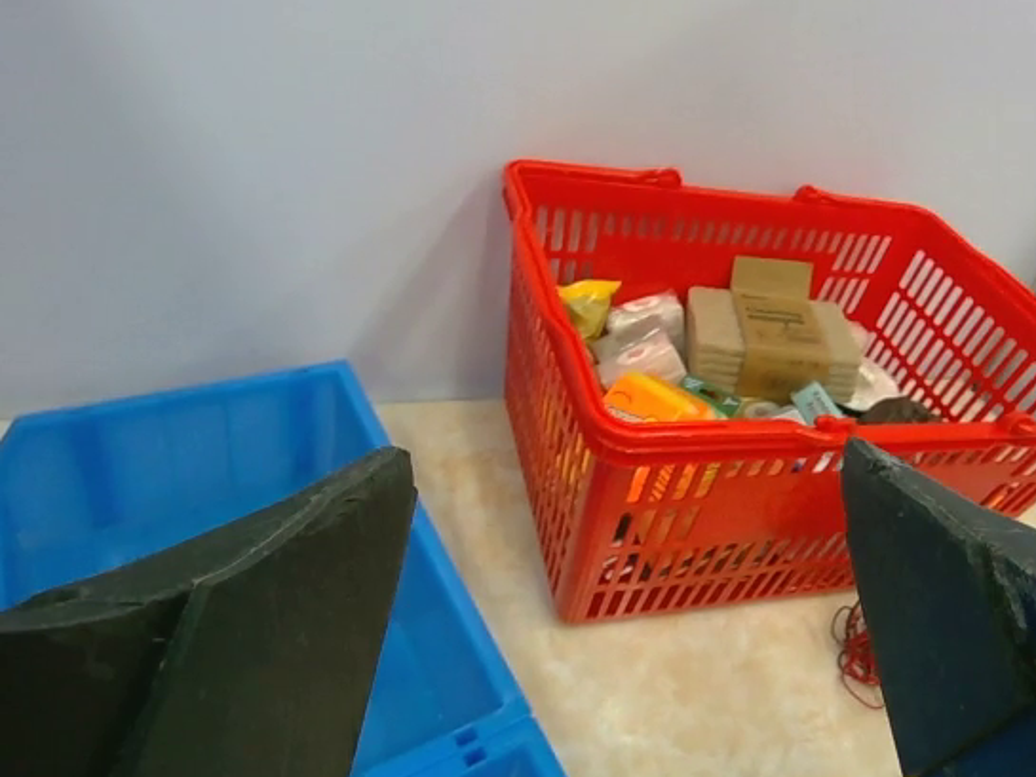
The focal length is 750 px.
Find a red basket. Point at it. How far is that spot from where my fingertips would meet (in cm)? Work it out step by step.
Where the fingertips would meet: at (622, 461), depth ≈ 14.9 cm
Red basket: at (660, 517), depth ≈ 46.6 cm
Forward = object depth − fingertip depth = 46.6 − 14.9 = 31.7 cm
Right of the fingertips ≈ 2.6 cm
Down from the fingertips ≈ 7.6 cm
Total distance = √(forward² + right² + down²) = √(31.7² + 2.6² + 7.6²) = 32.7 cm
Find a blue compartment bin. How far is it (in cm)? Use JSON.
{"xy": [107, 483], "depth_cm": 49.7}
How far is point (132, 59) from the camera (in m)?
0.47
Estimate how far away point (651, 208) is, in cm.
65.4
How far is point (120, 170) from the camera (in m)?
0.51
